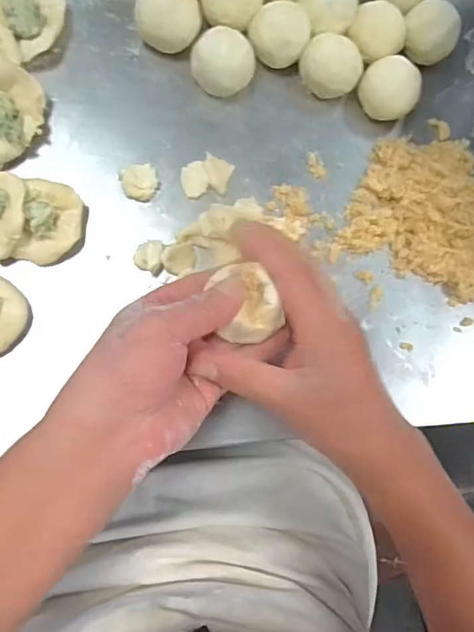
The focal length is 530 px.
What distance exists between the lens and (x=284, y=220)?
406 millimetres

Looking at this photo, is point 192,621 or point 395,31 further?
point 395,31

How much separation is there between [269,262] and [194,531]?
0.806 ft

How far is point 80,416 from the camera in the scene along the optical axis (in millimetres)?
255

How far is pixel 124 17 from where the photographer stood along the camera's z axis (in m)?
0.41

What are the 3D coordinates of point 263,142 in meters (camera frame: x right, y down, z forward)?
(0.021, -0.135, 0.420)

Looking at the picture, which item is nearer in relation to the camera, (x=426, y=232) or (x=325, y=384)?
(x=325, y=384)

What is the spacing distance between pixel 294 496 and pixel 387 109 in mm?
327

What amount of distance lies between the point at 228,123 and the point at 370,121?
0.379 feet

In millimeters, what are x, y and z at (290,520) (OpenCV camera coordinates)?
(47, 178, 449)

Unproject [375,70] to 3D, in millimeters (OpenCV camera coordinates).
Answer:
(105, -186, 406)

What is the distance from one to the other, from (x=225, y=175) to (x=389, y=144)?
13.3cm

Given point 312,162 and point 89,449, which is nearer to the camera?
point 89,449

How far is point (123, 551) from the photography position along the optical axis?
41.2cm

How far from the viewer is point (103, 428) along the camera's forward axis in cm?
25.3

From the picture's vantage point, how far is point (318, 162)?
16.59 inches

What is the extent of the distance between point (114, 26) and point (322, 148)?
0.590ft

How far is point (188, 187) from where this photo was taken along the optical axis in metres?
0.41

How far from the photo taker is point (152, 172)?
0.40 meters

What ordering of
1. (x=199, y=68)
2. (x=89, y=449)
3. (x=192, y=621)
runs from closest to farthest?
(x=89, y=449) → (x=192, y=621) → (x=199, y=68)

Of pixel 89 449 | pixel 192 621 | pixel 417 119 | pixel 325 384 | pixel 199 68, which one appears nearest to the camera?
pixel 89 449

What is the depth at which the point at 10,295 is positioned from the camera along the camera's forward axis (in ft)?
1.22

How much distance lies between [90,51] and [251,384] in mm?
280
